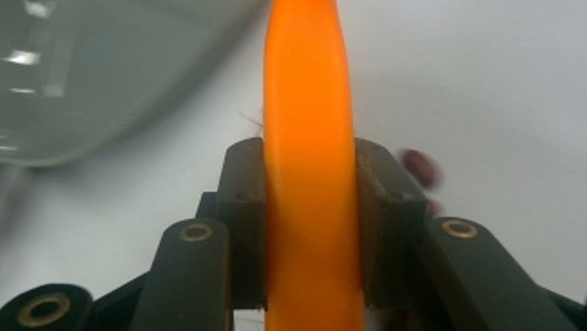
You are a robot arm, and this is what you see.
Distance between point (216, 151) and point (118, 246) please
Use mm. Just the number.
=> 70
How far does the camera sit from point (216, 151)? Use mm. Just the number.
=> 187
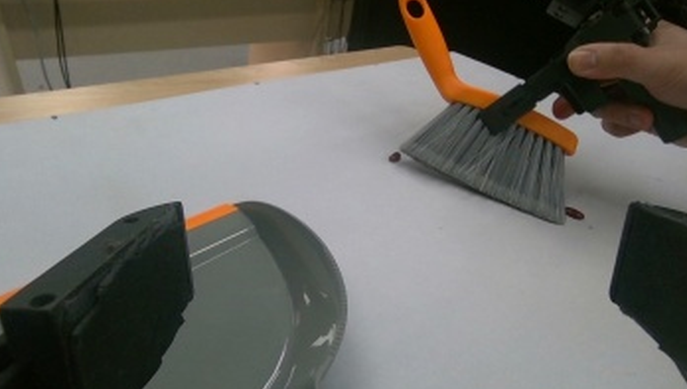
Distance between point (346, 336) and point (121, 36) please
Use mm. Just the number.
=> 1535
How far does the camera sit from point (405, 289)? Use mm. Just the number.
=> 254
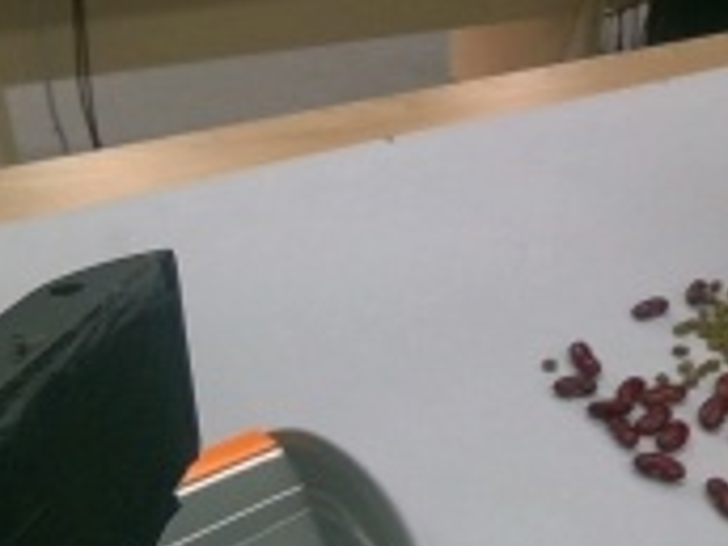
Distance between point (391, 264) and point (74, 19) please
Use mm. Just the number.
=> 1296
How far does the camera sit from point (69, 497)? Use mm. Just the number.
=> 74
